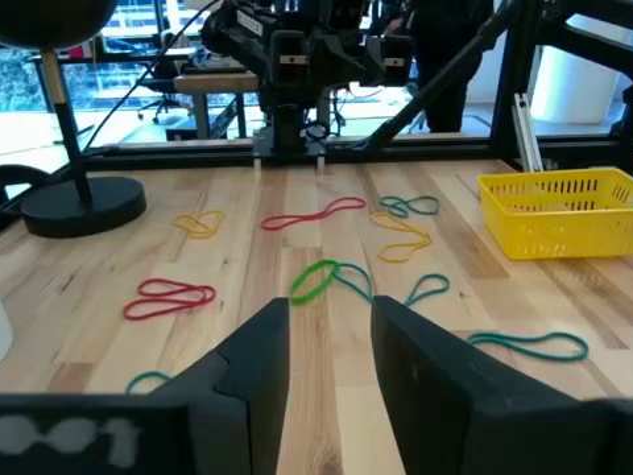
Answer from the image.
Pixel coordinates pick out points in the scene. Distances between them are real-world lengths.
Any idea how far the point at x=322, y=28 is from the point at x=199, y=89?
~164.3 centimetres
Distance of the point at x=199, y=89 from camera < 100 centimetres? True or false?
False
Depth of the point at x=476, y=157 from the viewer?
~74.9 centimetres
